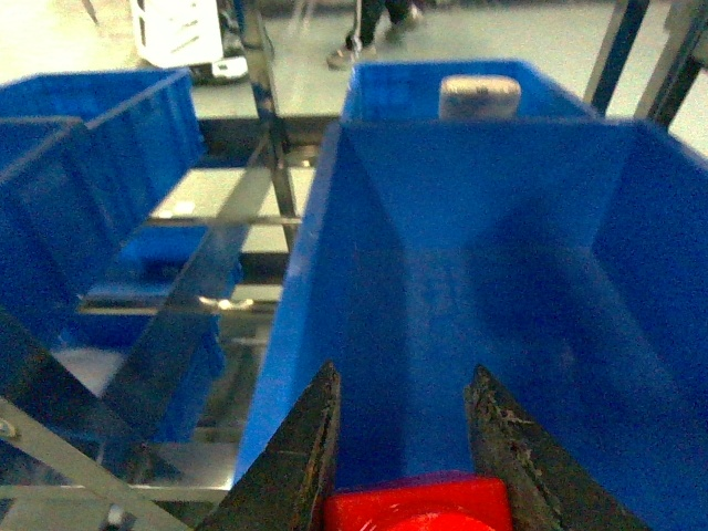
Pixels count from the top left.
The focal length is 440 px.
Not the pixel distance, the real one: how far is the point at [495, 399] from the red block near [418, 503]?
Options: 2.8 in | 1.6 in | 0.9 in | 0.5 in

0.9 in

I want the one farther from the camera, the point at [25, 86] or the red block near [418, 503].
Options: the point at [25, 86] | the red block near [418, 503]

the point at [25, 86]

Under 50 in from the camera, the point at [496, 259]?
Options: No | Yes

Yes

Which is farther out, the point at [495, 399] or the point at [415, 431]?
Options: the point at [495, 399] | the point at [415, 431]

the point at [415, 431]

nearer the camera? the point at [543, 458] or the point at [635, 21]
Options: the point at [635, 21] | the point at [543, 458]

the point at [543, 458]

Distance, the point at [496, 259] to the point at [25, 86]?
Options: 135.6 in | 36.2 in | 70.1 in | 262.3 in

36.2 in

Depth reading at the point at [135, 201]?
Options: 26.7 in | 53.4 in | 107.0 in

26.7 in

